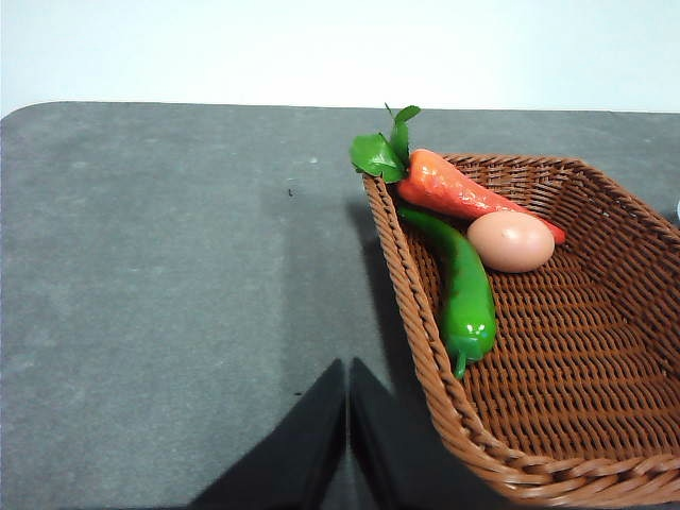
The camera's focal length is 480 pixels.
Prompt: If you read the photo like a line of English text, does the pinkish-brown egg located at <511, 242> come before or after the middle?
Response: after

Prompt: Which of the green pepper located at <463, 287> or the red-orange carrot sits with a smaller gap to the image's upper border?
Response: the red-orange carrot

Prompt: If the image centre were the origin and the x-axis pointed right, would the pinkish-brown egg located at <511, 242>'s x value be positive or negative?
Response: positive

Prompt: Where would you grab the red-orange carrot, its right or left side, to pull it in toward the middle of the image?
Response: left

